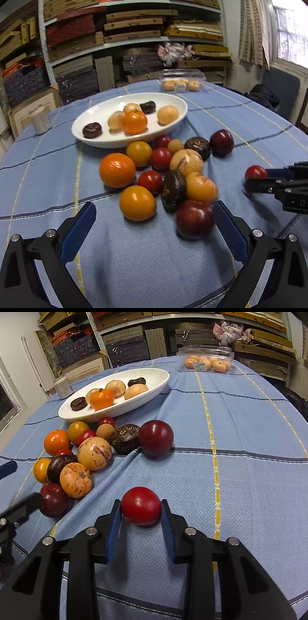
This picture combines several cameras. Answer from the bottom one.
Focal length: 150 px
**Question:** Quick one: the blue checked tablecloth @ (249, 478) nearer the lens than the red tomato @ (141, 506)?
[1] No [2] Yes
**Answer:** [1] No

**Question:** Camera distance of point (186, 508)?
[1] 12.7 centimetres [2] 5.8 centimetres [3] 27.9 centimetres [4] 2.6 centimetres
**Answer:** [1] 12.7 centimetres

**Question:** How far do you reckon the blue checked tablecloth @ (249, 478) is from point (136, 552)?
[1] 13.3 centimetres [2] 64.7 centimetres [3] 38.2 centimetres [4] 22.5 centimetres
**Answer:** [1] 13.3 centimetres

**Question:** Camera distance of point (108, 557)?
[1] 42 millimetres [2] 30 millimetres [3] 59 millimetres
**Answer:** [3] 59 millimetres

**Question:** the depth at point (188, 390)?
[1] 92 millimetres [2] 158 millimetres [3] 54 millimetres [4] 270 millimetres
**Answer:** [4] 270 millimetres

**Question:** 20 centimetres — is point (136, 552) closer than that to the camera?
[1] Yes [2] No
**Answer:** [1] Yes

